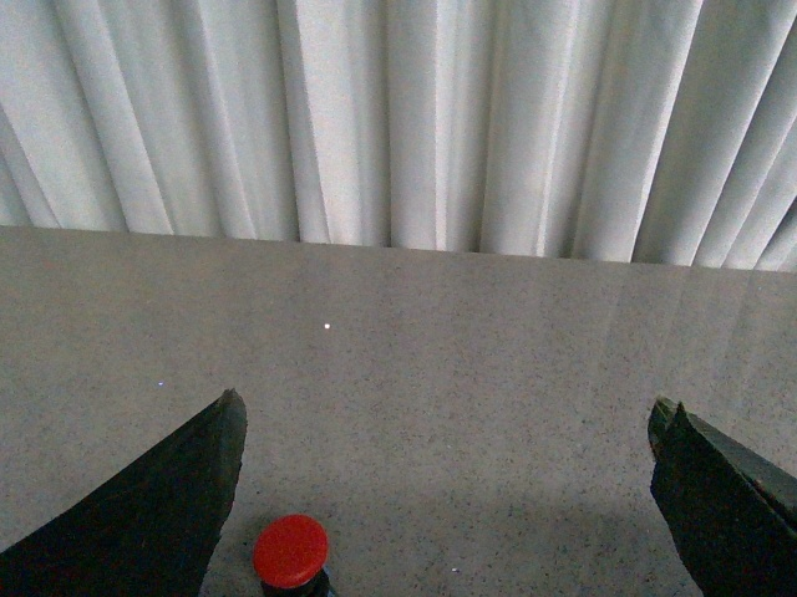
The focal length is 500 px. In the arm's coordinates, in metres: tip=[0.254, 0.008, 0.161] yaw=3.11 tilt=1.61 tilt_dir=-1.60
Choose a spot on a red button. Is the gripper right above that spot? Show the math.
Red button: at (290, 552)
Going straight down, the gripper lands: below the picture
Offset right in the picture ≈ -0.060 m
Offset up in the picture ≈ 0.084 m
Picture right, in the arm's axes = (cos(yaw), sin(yaw)) = (cos(3.11), sin(3.11)) = (-1.000, 0.032)
Picture up, in the arm's axes = (-sin(yaw), cos(yaw)) = (-0.032, -1.000)
Move = offset right * picture right + offset up * picture up = -0.060 * (-1.000, 0.032) + 0.084 * (-0.032, -1.000) = (0.057, -0.086) m
New position = tip + move = (0.254, 0.008) + (0.057, -0.086) = (0.311, -0.078) m
Length of the move = sqrt(0.057^2 + (-0.086)^2) = 0.103 m
Lined up (within 0.02 m)? 0.103 >= 0.02, so no
